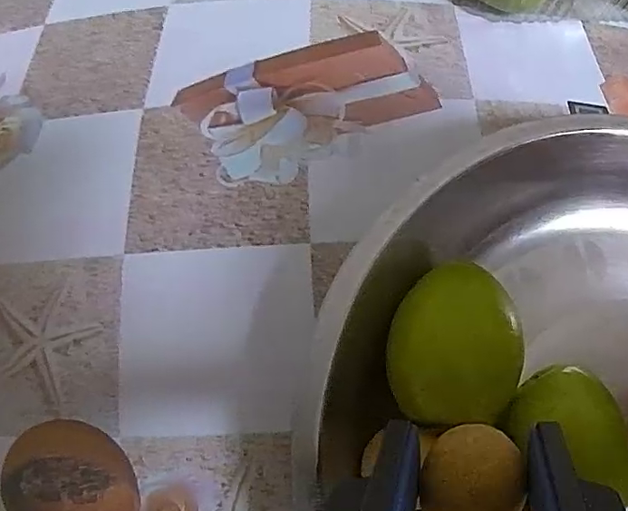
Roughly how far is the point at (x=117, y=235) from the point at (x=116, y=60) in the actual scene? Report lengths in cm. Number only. 8.5
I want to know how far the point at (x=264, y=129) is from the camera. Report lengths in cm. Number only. 20.8
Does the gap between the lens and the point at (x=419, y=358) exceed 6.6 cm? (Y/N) Y
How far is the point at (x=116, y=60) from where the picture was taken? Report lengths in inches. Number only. 8.8
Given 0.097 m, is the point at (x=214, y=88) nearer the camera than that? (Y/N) N
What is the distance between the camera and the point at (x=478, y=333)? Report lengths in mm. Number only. 144
